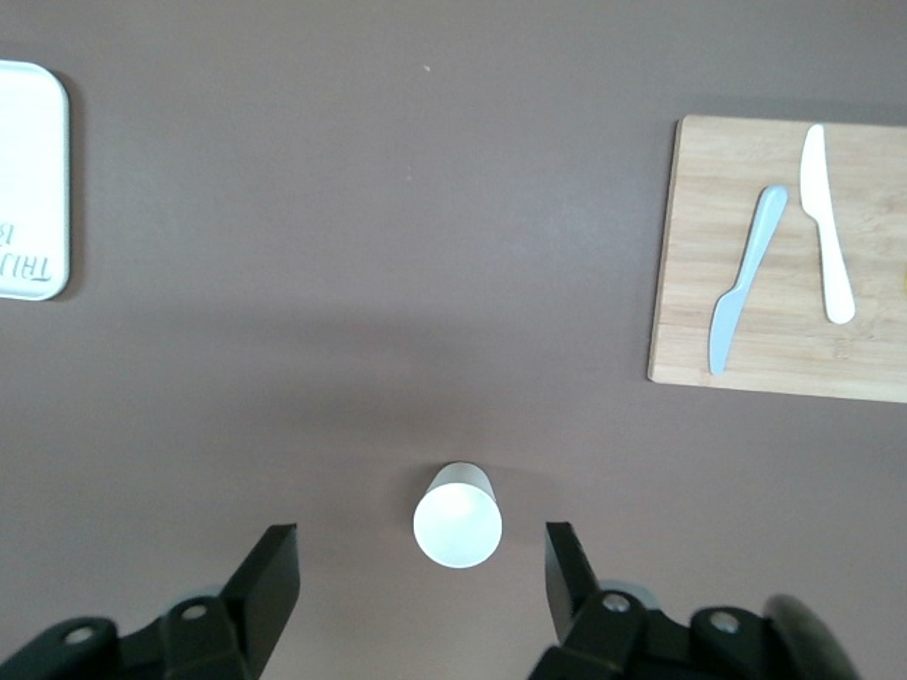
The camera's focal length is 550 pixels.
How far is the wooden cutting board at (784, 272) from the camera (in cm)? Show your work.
Real size: about 23.9 cm
Edges: (777, 391), (794, 122)
Size in the image = sqrt((794 - 777)^2 + (391 - 122)^2) = 270 px
Depth = focal length * real size / size in the image = 550 * 23.9 / 270 = 48.7 cm
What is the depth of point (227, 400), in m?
0.550
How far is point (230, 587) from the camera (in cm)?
12.0
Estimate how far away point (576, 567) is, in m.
0.126
